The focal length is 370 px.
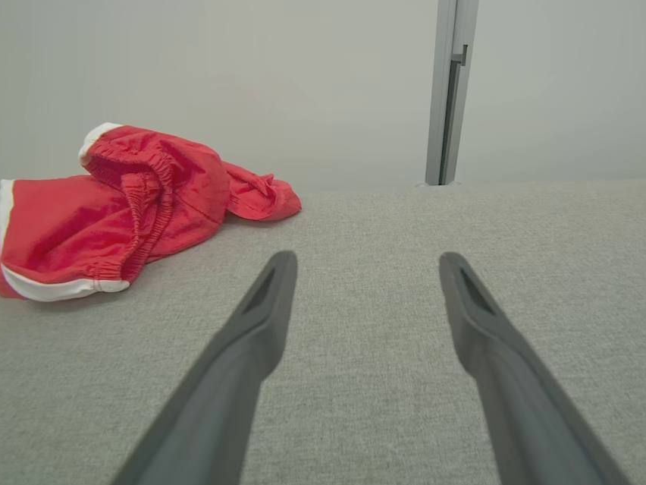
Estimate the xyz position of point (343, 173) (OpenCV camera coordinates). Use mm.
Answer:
(41, -140, 751)

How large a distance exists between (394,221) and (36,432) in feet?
0.992

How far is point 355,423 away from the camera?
19.8cm

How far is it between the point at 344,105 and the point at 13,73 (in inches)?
22.54

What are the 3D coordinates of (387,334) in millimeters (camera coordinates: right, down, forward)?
(43, 61, 243)

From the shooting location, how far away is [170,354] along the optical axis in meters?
0.255

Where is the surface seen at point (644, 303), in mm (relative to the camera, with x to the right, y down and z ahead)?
(231, 45, 235)

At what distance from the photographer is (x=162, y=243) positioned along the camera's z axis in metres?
0.356

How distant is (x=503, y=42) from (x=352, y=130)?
30.9cm

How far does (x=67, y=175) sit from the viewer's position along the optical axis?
785 millimetres

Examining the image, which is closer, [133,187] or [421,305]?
[421,305]

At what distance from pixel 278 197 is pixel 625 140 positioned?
2.403ft

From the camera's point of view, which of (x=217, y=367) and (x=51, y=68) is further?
(x=51, y=68)

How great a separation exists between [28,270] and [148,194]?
0.334 ft

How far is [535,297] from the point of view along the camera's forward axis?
0.831ft

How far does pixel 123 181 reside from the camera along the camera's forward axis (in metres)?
0.336

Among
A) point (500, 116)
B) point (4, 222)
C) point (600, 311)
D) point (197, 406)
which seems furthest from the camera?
point (500, 116)

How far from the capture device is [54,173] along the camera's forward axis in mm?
783

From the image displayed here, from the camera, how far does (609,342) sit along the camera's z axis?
21.3 cm

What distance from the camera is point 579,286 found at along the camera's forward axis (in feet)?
0.840

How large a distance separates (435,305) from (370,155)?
51.7cm

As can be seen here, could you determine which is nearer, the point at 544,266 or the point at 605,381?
the point at 605,381

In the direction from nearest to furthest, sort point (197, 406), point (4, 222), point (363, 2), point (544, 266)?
point (197, 406) → point (544, 266) → point (4, 222) → point (363, 2)
